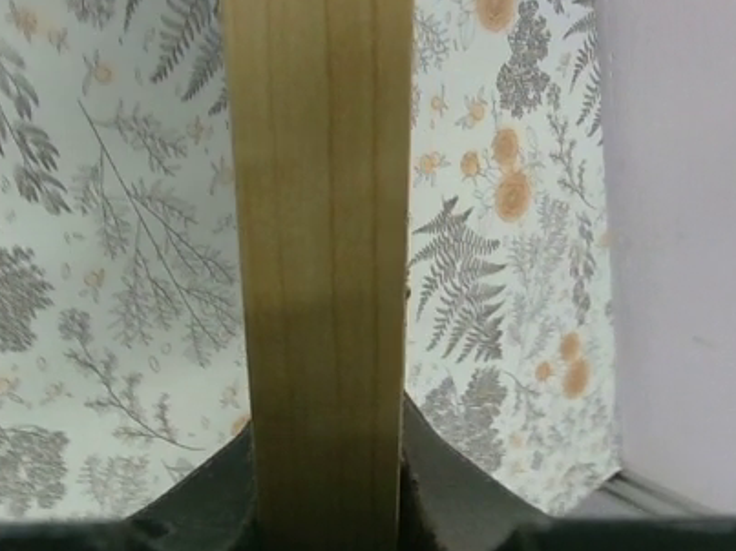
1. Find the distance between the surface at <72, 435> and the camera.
~0.392 meters.
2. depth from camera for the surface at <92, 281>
~0.382 meters.
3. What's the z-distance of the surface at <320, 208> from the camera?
~0.072 meters.
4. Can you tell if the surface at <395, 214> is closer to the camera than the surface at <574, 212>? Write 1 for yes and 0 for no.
1
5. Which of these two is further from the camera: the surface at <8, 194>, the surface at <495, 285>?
The surface at <495, 285>.
